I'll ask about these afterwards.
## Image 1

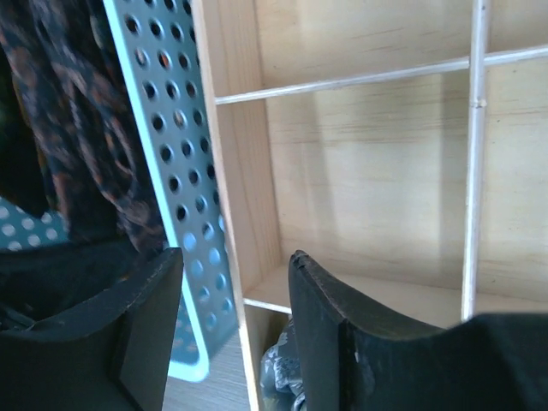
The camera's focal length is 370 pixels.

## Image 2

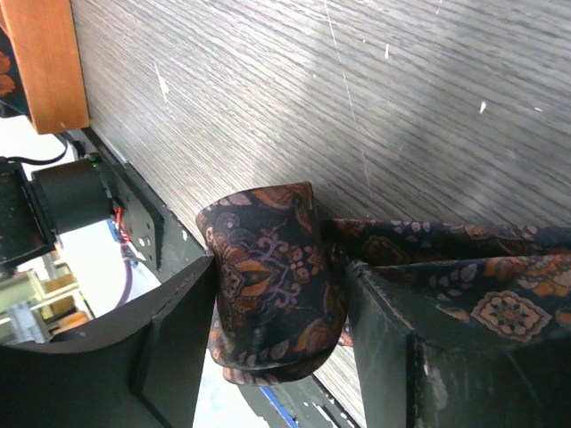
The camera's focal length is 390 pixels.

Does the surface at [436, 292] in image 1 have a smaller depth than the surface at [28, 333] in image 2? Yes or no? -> Yes.
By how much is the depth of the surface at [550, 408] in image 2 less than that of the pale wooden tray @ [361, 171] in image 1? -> 15.9 cm.
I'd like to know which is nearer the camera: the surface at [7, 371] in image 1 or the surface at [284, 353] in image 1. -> The surface at [7, 371] in image 1.
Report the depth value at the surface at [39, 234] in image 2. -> 32.6 cm.
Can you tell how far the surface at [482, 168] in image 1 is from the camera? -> 16.2 cm.
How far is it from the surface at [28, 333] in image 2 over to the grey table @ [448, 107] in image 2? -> 419.8 cm.
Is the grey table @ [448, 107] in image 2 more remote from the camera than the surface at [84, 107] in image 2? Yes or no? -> No.
